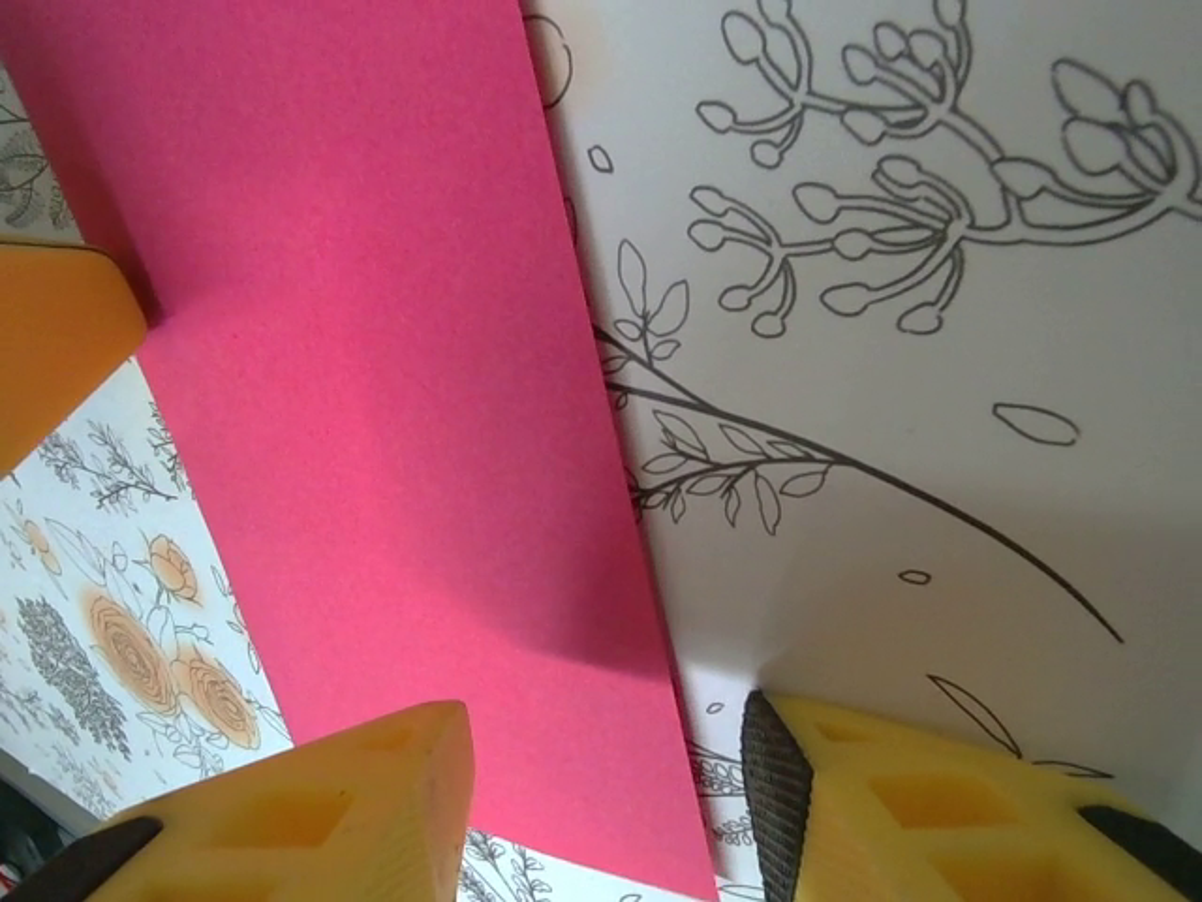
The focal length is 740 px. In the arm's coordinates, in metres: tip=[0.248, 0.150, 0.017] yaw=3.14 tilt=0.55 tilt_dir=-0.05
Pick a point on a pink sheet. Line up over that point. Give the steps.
Pink sheet: pixel (323, 173)
Where the gripper would land: (647, 690)
Offset right in the image ≈ -0.047 m
Offset up in the image ≈ 0.066 m
Image right, in the arm's axes = (cos(yaw), sin(yaw)) = (cos(3.14), sin(3.14)) = (-1.000, 0.002)
Image up, in the arm's axes = (-sin(yaw), cos(yaw)) = (-0.002, -1.000)
Move = offset right × image right + offset up × image up = -0.047 × (-1.000, 0.002) + 0.066 × (-0.002, -1.000) = (0.047, -0.066) m
New position = tip + move = (0.248, 0.150) + (0.047, -0.066) = (0.295, 0.084) m
Length of the move = √(0.047² + (-0.066)²) = 0.081 m
Lined up before moving (within 0.02 m)? 0.081 ≥ 0.02, so no
